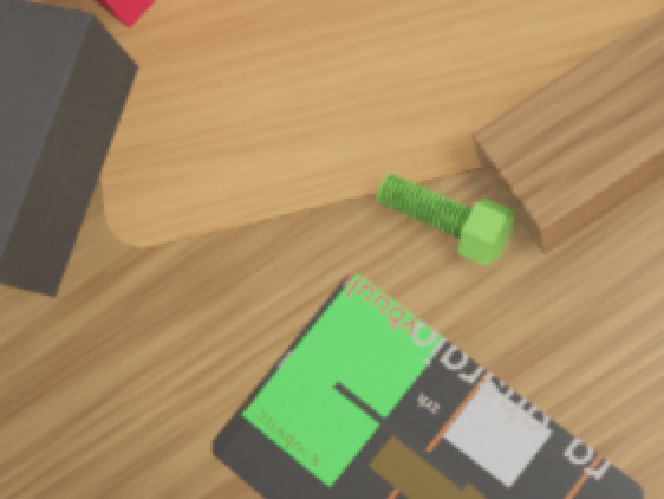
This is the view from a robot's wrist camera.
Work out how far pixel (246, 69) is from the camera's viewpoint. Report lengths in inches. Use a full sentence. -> The camera sees pixel (246, 69) at a depth of 10.4 in.
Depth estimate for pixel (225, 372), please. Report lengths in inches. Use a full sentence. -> The camera is separated from pixel (225, 372) by 9.4 in.
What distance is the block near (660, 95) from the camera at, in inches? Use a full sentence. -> In camera coordinates, the block near (660, 95) has a depth of 8.5 in.
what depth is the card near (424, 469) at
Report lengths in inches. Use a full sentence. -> Looking through the camera, the card near (424, 469) is about 8.6 in away.
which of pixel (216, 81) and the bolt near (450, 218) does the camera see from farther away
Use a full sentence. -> Comparing pixel (216, 81) with the bolt near (450, 218), the object at greater depth is pixel (216, 81).
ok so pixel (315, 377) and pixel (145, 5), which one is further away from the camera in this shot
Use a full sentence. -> Looking at pixel (315, 377) and pixel (145, 5), the one further back is pixel (145, 5).
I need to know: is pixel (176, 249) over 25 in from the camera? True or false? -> false
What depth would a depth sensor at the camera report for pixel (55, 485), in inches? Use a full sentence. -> Relative to the camera, pixel (55, 485) sits at a depth of 9.5 in.
